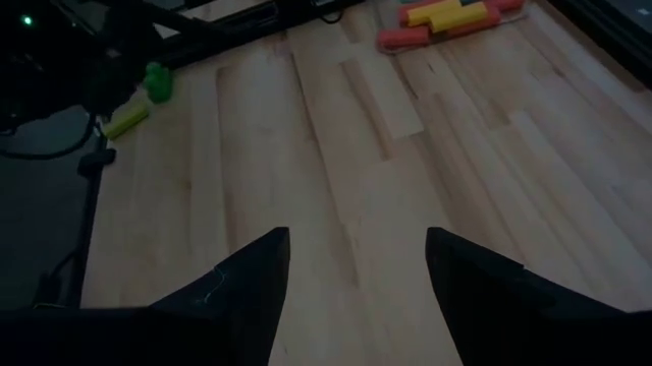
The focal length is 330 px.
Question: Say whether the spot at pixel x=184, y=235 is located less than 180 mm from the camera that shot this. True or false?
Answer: false

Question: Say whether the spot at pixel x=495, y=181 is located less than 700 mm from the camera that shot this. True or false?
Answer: true

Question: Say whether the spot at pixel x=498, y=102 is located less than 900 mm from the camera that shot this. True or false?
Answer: true

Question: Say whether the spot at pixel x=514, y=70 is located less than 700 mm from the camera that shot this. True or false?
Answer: true

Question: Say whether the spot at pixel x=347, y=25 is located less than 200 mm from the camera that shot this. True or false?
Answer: false

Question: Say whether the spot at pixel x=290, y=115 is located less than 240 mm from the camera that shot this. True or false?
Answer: false

